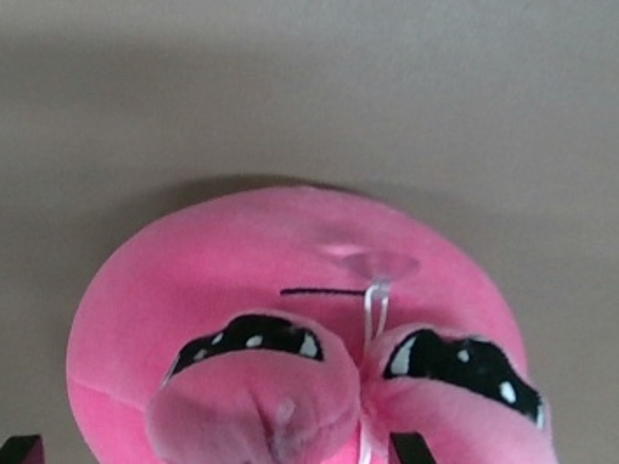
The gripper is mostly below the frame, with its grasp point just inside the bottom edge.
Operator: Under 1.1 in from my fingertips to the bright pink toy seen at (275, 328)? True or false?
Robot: False
